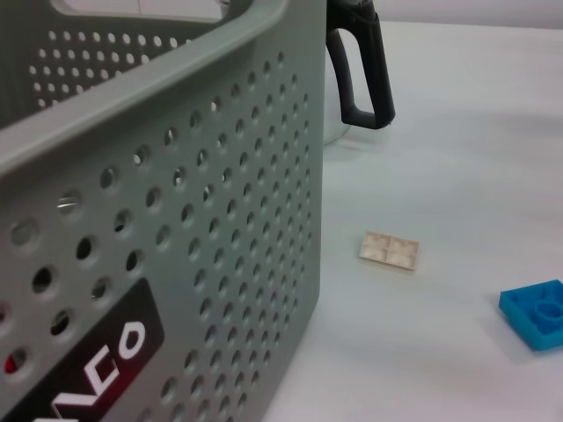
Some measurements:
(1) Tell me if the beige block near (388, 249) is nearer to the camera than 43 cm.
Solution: Yes.
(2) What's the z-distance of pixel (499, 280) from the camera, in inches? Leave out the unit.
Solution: 11.2
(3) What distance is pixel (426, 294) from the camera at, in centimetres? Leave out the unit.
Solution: 27.9
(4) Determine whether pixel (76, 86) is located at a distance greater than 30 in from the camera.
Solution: No.
